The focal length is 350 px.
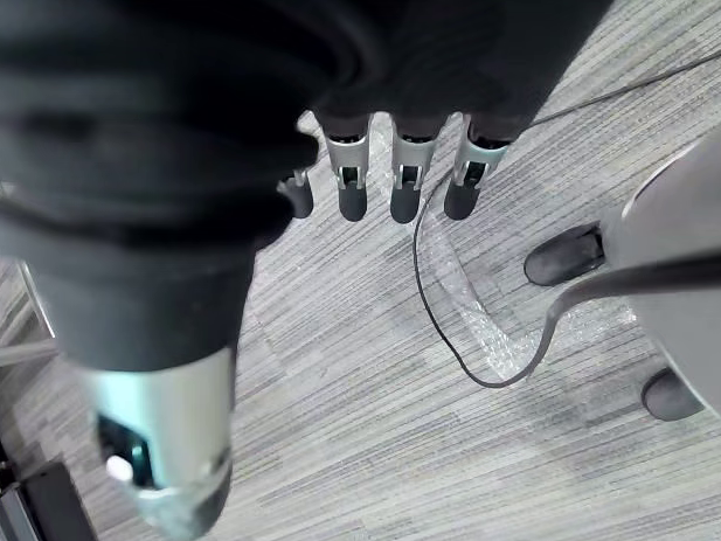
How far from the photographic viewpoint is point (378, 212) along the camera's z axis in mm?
678

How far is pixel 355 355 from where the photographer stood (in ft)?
2.314

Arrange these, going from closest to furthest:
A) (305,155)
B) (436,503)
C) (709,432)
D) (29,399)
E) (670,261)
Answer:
(305,155) < (670,261) < (709,432) < (436,503) < (29,399)

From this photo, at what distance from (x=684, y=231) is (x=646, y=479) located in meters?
0.586

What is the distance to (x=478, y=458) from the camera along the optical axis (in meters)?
0.621

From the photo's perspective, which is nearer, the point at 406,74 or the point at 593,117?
the point at 406,74

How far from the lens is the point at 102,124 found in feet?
0.139

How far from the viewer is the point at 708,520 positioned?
0.495 meters

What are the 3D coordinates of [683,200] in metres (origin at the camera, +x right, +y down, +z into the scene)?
(0.142, -0.031, 0.160)

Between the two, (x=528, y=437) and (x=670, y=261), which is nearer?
(x=670, y=261)

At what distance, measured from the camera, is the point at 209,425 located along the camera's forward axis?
0.069 m

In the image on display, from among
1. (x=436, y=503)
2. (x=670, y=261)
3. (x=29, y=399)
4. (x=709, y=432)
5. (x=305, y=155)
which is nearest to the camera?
(x=305, y=155)

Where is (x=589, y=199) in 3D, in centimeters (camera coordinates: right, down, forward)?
(34.9, -10.8, 55.6)

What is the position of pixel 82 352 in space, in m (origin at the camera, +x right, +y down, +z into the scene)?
(-0.047, 0.014, 0.058)

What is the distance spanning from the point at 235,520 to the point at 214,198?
1.053 metres

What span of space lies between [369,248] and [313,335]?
0.730 feet

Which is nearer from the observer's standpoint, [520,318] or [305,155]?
[305,155]

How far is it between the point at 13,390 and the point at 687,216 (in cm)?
180.4

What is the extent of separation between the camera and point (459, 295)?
628 mm

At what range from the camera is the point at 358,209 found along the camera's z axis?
0.184 meters

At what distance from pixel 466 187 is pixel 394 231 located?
0.515m

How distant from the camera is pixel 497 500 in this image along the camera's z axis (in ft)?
2.002
